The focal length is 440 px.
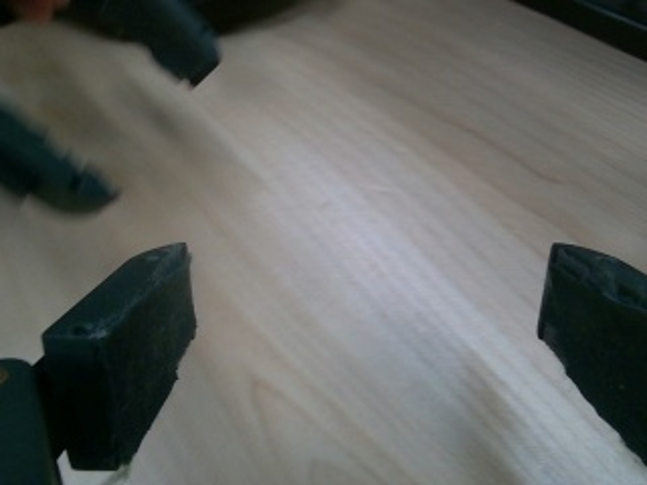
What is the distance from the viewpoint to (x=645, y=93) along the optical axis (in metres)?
0.173

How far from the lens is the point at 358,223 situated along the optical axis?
0.163 meters

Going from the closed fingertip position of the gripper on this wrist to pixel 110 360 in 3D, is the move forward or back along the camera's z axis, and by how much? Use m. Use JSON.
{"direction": "back", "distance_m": 0.049}

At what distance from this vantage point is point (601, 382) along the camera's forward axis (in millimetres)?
76

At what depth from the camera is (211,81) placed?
21.2cm

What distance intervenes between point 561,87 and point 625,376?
149 mm

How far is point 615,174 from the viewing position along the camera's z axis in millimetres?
158

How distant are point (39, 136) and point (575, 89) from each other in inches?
7.66

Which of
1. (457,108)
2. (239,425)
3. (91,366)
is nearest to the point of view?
(91,366)

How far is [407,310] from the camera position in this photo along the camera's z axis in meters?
0.145

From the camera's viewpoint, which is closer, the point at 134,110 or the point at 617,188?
the point at 617,188

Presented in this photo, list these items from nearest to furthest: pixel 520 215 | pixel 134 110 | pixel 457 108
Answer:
pixel 520 215, pixel 457 108, pixel 134 110

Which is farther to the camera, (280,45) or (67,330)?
(280,45)

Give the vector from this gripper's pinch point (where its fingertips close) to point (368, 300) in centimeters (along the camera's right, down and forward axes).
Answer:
(0.5, 1.1, 3.6)

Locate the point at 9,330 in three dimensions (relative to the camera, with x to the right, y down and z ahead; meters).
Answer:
(-0.117, 0.033, 0.163)

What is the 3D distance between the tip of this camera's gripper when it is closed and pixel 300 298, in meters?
0.046

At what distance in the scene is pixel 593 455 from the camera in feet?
0.388

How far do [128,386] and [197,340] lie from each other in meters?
0.083

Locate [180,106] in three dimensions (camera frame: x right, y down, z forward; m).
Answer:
(-0.067, -0.064, 0.207)

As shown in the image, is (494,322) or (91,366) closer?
(91,366)

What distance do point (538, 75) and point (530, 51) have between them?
0.016 meters

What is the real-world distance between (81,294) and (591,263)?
0.543 feet

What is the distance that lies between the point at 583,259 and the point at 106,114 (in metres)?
0.211

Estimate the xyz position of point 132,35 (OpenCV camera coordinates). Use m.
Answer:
(-0.068, -0.074, 0.157)

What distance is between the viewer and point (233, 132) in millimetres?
194

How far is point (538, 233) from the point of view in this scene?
15.1 cm

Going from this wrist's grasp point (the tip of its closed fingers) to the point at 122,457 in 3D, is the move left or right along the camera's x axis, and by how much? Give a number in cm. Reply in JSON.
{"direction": "left", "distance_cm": 4.2}
